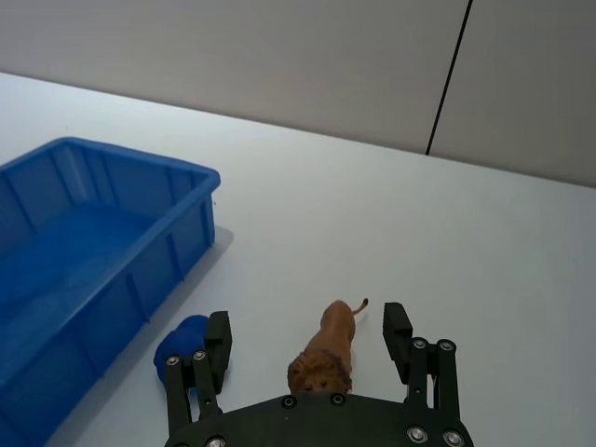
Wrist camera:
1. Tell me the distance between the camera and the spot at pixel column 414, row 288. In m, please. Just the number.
0.317
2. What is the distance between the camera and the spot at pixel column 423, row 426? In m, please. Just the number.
0.101
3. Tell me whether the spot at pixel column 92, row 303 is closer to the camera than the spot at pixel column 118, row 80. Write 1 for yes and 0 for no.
1
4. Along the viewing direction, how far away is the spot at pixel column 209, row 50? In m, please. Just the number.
0.545
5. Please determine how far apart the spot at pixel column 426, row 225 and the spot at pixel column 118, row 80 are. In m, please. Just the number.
0.569
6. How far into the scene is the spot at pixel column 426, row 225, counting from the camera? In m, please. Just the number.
0.388
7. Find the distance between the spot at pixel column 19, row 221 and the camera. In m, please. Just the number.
0.325
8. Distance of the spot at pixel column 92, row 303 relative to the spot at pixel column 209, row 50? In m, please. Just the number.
0.455
